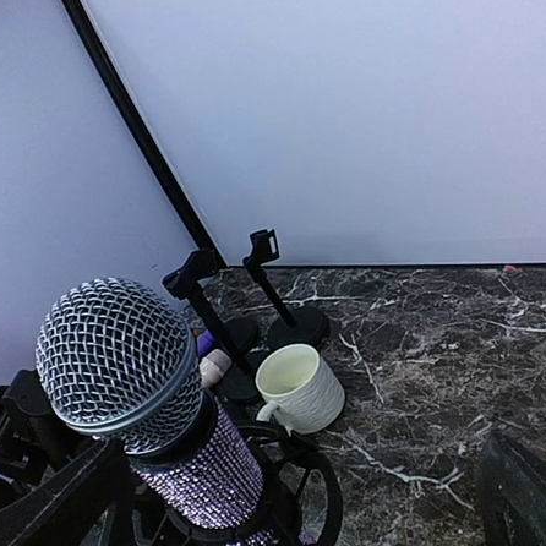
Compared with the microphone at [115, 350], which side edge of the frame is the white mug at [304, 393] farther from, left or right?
left
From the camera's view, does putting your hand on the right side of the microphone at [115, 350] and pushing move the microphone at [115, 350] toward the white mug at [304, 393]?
no
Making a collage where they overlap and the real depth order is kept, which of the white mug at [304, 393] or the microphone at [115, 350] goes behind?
the white mug
